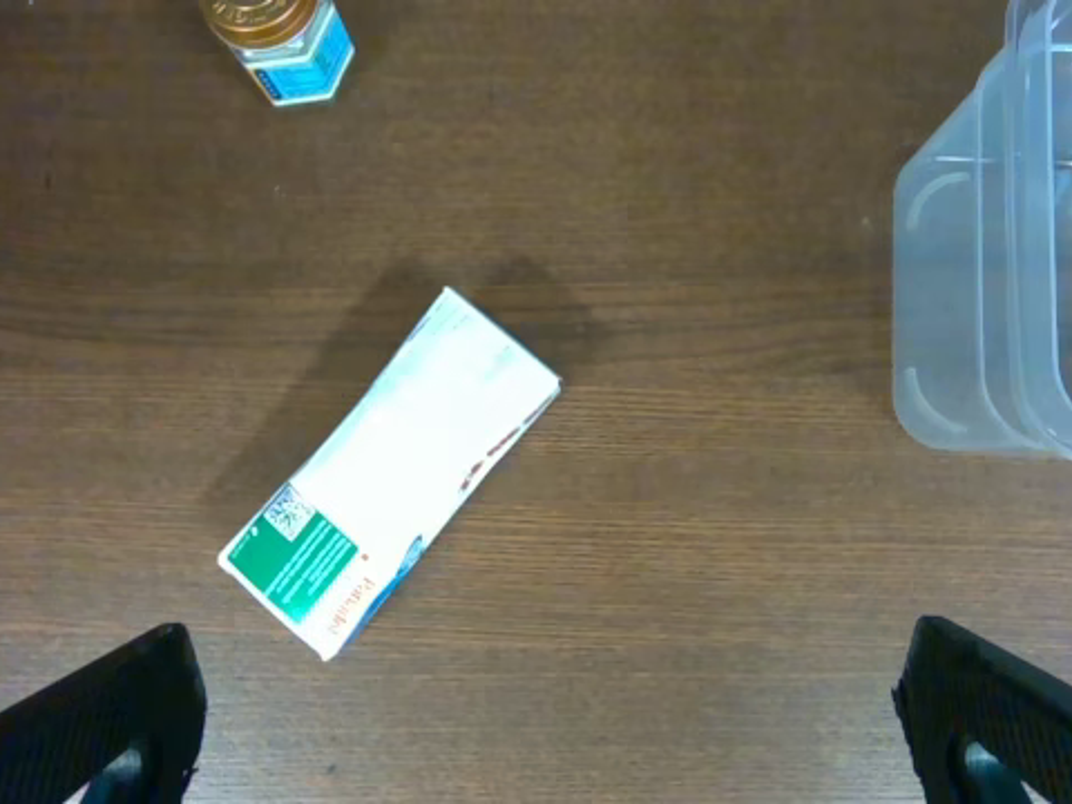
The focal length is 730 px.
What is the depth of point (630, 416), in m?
0.270
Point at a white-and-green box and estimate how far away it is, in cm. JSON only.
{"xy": [320, 557], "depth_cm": 23.1}
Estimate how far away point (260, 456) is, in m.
0.270
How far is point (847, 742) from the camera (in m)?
0.254
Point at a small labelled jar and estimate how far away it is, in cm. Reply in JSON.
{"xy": [284, 34], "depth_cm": 24.9}
